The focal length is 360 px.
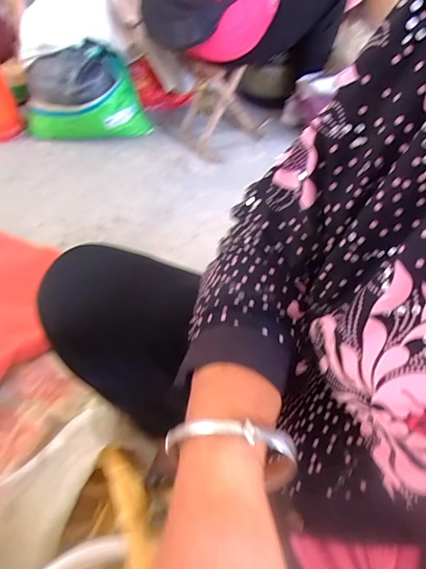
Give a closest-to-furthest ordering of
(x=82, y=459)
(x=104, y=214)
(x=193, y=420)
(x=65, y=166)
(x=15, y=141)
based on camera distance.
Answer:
(x=193, y=420), (x=82, y=459), (x=104, y=214), (x=65, y=166), (x=15, y=141)

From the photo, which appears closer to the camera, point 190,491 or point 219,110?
point 190,491

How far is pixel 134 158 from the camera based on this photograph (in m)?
1.212

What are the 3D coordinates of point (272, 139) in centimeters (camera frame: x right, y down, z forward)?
(21.4, -52.3, 130.7)

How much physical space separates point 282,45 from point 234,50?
18.9 centimetres

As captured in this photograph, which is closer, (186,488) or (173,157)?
(186,488)

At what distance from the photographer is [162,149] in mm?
1218

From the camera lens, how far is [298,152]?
239 millimetres

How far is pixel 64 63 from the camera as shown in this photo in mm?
1034

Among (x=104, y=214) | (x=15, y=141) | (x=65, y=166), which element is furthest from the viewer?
(x=15, y=141)

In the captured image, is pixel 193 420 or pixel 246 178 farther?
pixel 246 178

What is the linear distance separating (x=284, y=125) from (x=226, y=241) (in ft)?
4.112

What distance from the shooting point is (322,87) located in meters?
1.147

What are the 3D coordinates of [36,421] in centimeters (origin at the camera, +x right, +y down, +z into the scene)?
(-23.8, 18.5, 48.8)

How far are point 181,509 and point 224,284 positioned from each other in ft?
0.437

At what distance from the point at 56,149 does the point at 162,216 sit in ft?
1.600

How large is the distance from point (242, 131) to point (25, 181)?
0.744 meters

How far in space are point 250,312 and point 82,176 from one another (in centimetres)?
107.7

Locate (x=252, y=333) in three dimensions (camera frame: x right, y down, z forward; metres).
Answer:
(0.023, 0.029, 0.211)

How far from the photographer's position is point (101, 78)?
3.721 ft

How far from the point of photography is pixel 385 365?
0.184 meters

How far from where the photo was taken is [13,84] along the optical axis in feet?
4.510

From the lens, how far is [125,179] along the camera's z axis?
3.799 ft
